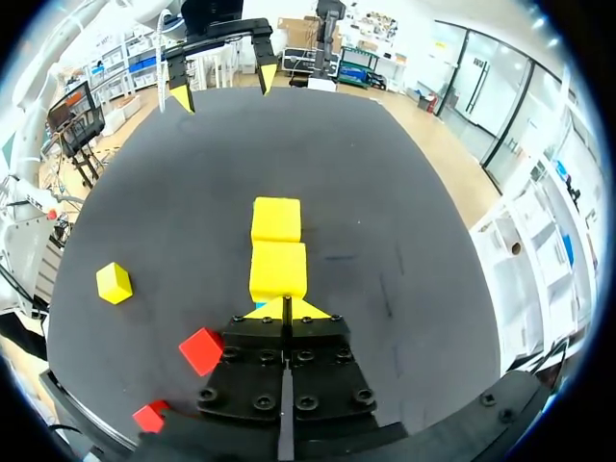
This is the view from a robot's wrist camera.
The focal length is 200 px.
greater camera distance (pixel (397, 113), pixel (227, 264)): Pixel (397, 113).
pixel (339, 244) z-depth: 22.2 centimeters.
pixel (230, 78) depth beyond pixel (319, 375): 225.4 centimeters.
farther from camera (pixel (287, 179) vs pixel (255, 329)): Pixel (287, 179).
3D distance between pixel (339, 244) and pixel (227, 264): 12.1 centimeters.
